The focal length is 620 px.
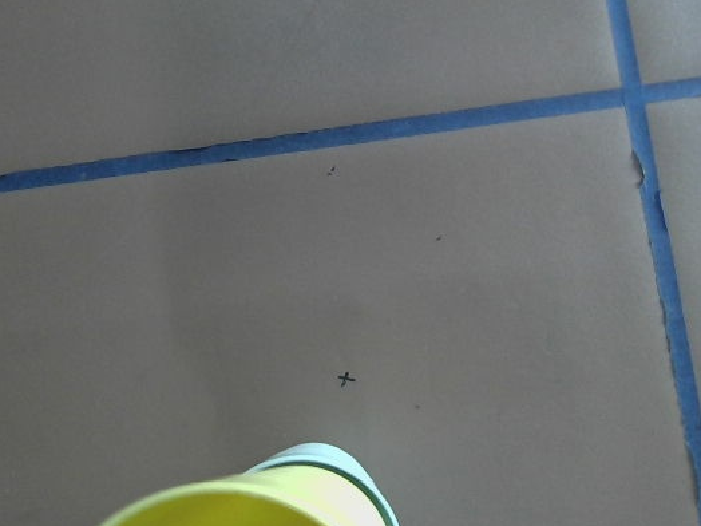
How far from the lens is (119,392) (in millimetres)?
310

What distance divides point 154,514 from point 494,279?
8.08 inches

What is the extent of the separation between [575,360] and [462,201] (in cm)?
9.8

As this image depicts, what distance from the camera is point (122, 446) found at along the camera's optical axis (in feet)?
1.01

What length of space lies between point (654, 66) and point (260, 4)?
20.8cm

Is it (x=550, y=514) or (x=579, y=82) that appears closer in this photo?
(x=550, y=514)

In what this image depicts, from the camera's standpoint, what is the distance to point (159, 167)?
0.32 m

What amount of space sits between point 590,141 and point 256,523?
0.810 feet

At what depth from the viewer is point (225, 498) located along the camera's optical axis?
176 mm

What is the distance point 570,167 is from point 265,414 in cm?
19.9

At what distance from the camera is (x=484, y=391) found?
30.8 cm

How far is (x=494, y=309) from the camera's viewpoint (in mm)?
312

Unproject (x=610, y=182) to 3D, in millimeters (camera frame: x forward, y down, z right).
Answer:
(317, -41, 132)

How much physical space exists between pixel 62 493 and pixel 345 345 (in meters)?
0.16

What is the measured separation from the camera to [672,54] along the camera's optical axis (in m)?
0.32

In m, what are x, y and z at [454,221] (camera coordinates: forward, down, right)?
(0.317, -0.021, 0.053)

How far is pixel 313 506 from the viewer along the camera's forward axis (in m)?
0.17

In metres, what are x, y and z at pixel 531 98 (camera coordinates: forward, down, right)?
(0.322, -0.085, 0.094)

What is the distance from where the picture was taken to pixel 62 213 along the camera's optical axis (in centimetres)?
31.9
